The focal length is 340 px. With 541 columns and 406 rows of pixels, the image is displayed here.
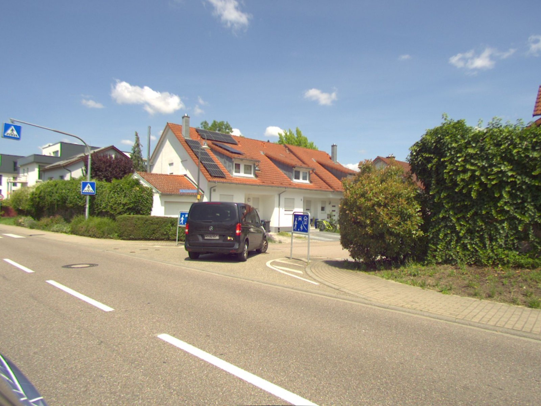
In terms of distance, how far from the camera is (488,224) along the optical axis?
718cm

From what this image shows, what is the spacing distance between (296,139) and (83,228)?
40683 millimetres

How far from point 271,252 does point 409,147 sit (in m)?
7.97

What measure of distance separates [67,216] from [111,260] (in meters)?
17.7

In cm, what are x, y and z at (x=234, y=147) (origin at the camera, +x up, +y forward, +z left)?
(466, 2891, 308)

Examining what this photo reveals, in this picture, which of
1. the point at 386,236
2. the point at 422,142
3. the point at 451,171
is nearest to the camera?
the point at 451,171

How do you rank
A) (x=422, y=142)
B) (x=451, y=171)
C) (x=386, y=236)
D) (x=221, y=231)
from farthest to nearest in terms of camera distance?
(x=221, y=231), (x=386, y=236), (x=422, y=142), (x=451, y=171)

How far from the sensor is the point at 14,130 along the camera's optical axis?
1785cm

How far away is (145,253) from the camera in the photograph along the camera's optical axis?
40.3 feet

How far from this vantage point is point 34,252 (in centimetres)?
1225

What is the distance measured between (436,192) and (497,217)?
1303 millimetres

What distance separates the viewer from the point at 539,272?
6289mm

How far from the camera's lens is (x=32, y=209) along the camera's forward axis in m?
29.2

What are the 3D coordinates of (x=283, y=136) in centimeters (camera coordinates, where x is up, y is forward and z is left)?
(1115, 5825, -235)

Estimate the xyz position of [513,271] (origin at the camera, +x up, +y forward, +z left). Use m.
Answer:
(-1.31, 6.58, -4.80)

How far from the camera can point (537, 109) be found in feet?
46.5

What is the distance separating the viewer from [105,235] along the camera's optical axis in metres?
18.1

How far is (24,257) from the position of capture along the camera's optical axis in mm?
10700

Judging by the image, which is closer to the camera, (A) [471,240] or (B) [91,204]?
(A) [471,240]

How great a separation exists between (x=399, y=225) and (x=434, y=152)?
5.99 feet

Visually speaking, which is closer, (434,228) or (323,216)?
(434,228)

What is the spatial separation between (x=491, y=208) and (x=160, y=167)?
84.9 feet
